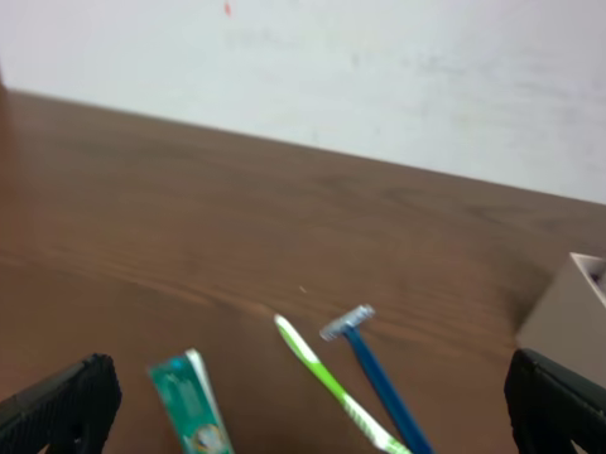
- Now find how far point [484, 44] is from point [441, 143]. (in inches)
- Looks like 5.3 in.
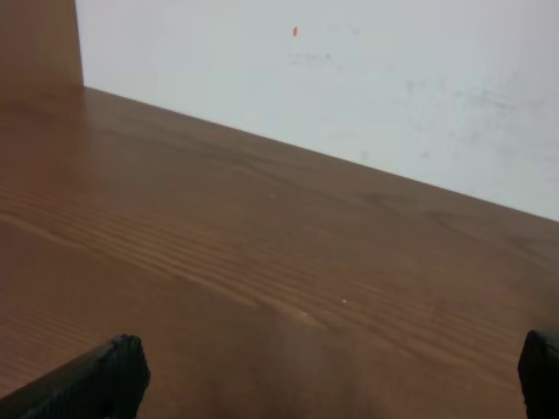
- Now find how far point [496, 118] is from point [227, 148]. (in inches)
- Looks like 15.0 in.
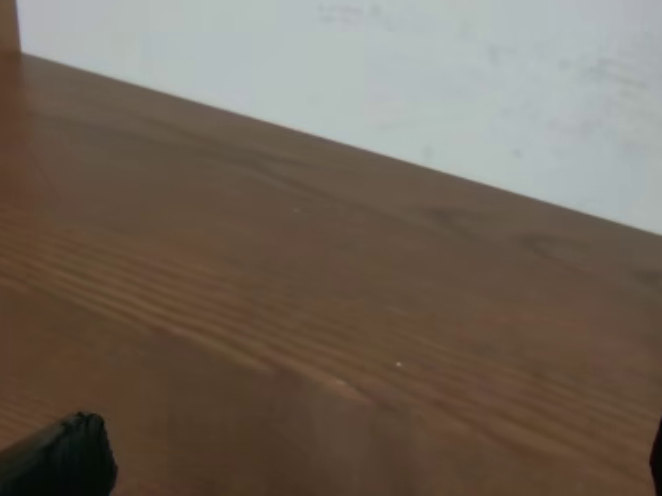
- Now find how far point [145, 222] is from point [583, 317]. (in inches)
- Looks like 13.5 in.
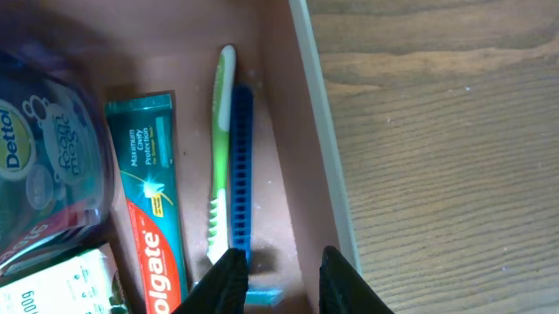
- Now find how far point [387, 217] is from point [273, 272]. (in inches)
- Looks like 3.0 in.
